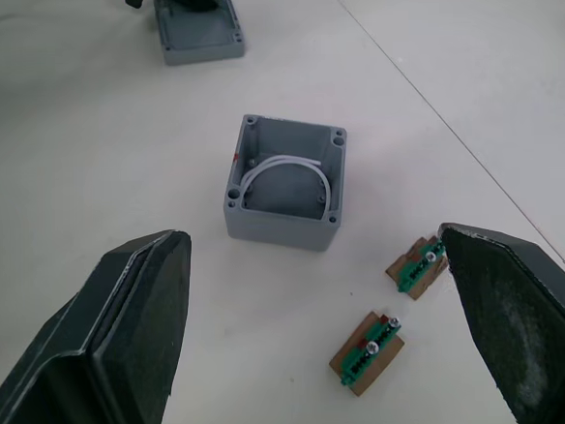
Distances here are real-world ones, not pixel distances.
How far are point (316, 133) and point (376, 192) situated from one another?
7.0cm

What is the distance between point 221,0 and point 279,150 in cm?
18.3

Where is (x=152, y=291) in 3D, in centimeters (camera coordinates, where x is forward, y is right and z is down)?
(7.0, -2.4, 1.5)

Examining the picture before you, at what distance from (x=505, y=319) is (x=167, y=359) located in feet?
0.225

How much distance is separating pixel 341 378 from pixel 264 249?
3.80 inches

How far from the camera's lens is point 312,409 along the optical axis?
221 mm

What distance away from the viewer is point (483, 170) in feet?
1.009

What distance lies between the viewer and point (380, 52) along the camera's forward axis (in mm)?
366

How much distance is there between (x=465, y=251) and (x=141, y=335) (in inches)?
2.90

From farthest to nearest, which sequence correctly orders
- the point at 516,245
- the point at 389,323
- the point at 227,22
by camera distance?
the point at 227,22
the point at 389,323
the point at 516,245

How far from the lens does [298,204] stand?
10.56 inches

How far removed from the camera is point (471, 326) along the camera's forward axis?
0.088 metres

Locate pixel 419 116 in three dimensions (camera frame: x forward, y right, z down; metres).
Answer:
(0.330, 0.121, -0.084)

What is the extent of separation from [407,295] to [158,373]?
21.4 centimetres

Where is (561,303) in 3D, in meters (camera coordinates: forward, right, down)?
(0.061, 0.046, 0.015)

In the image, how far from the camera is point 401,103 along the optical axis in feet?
1.102

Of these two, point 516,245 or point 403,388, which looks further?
point 403,388

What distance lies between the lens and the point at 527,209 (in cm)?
29.3

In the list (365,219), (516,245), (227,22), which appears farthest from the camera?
(227,22)

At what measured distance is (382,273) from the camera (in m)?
0.261

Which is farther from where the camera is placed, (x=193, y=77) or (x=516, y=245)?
(x=193, y=77)

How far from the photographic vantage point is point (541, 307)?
64 mm

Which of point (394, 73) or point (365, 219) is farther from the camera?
point (394, 73)
